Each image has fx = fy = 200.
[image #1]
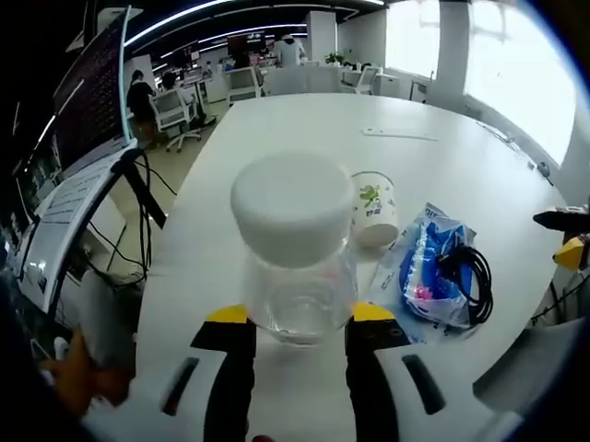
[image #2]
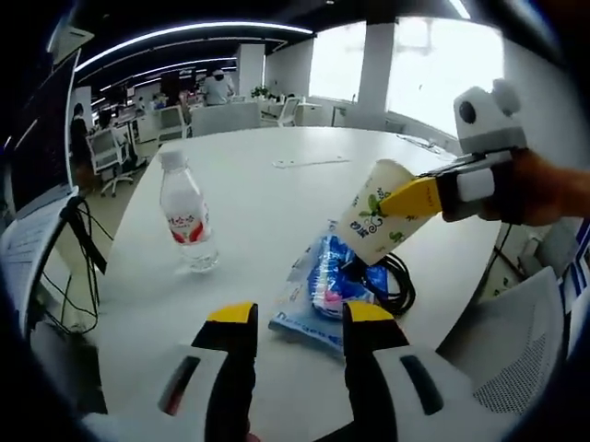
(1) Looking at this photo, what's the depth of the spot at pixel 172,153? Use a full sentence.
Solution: The range from the camera to the spot at pixel 172,153 is 15.6 cm.
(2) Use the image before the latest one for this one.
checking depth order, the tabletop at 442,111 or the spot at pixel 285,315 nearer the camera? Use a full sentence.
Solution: Out of the tabletop at 442,111 and the spot at pixel 285,315, closest to the camera is the spot at pixel 285,315.
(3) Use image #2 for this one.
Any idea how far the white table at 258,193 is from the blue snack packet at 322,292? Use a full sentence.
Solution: The straight-line distance between the white table at 258,193 and the blue snack packet at 322,292 is 28.0 cm.
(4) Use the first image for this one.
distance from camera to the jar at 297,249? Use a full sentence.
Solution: The picture puts the jar at 297,249 at a depth of 5.9 cm.
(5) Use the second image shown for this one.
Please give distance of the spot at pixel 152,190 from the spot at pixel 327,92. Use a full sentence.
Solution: The estimated distance from the spot at pixel 327,92 to the spot at pixel 152,190 is 419.0 cm.
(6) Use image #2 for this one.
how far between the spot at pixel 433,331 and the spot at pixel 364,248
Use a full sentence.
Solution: The vector from the spot at pixel 433,331 to the spot at pixel 364,248 has a length of 19.1 cm.
